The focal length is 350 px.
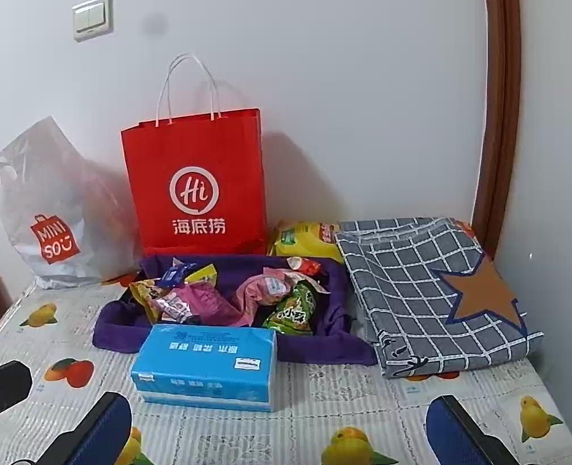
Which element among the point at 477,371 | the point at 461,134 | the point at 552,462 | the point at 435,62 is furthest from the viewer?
the point at 461,134

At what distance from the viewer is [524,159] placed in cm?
56.5

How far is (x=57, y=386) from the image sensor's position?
0.361m

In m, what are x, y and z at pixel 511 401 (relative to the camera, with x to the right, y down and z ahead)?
(0.284, 0.194, 0.331)

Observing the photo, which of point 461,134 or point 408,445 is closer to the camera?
point 408,445

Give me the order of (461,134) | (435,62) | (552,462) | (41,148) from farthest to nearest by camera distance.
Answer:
(461,134) > (435,62) > (41,148) > (552,462)

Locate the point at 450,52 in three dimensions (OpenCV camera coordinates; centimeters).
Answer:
(32.2, -37.6, 58.1)

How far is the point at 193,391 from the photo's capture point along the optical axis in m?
0.335

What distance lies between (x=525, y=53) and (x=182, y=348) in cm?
77.3

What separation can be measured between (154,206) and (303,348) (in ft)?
1.162

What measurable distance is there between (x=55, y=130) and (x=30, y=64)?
0.257 meters

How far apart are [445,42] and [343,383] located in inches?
25.44

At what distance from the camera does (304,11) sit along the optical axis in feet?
1.830

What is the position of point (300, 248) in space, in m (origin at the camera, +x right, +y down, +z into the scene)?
(0.025, 0.028, 0.616)

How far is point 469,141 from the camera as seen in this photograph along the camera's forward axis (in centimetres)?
65.3

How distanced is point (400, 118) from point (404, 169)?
10.5 cm

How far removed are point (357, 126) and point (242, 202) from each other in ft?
0.887

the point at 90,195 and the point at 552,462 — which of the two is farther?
the point at 90,195

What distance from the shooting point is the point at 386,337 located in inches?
15.58

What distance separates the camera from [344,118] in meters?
0.641

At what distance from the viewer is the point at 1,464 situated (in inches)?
9.29

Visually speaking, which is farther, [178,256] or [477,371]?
[178,256]

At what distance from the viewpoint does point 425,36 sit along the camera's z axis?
1.873 feet
